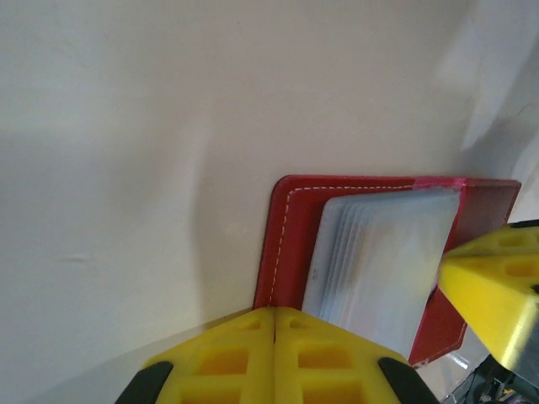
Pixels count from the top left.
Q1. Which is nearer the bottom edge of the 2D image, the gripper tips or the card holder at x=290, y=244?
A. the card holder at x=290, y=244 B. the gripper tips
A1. B. the gripper tips

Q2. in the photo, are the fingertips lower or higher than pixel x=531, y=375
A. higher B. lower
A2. A. higher

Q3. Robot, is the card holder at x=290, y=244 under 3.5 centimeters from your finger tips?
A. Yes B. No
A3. A. Yes

